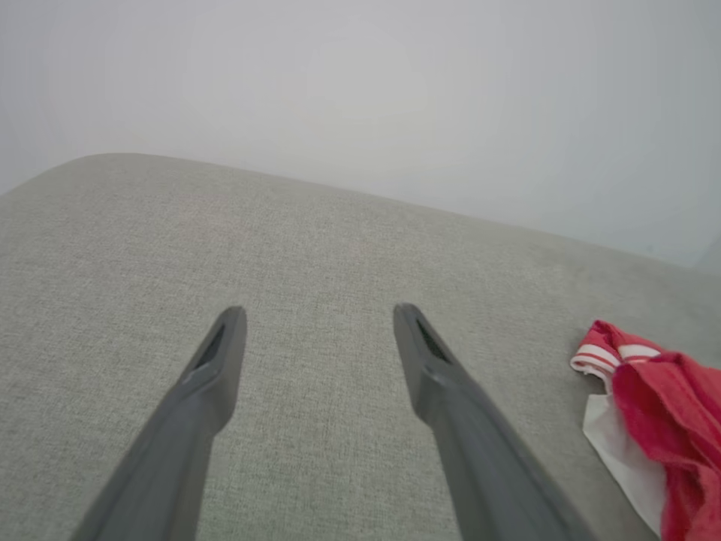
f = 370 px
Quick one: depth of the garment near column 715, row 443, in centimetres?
17.5 centimetres
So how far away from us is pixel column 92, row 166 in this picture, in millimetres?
385 millimetres
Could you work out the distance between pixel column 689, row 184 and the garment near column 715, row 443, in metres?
0.650 metres
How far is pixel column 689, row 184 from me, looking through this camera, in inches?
25.4 inches
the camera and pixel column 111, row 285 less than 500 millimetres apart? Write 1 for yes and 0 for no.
1
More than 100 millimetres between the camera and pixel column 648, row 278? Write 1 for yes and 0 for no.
1
